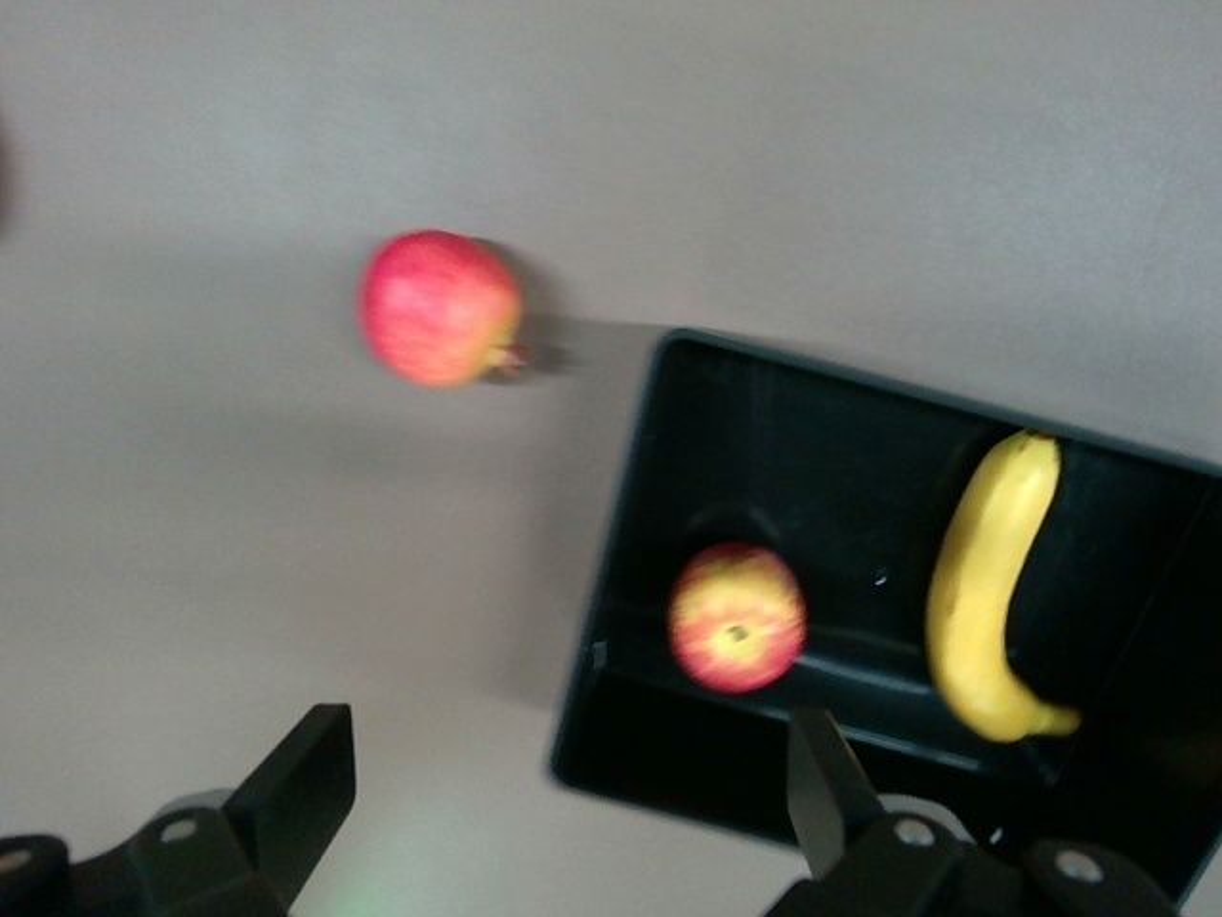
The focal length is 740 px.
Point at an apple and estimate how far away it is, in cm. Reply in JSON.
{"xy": [737, 616], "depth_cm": 37.8}
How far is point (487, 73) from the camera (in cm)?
37.7
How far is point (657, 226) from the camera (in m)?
0.391
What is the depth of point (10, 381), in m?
0.459
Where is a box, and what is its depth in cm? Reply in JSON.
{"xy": [627, 575], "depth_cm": 45.2}
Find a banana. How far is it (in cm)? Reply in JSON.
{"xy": [995, 583], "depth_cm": 38.3}
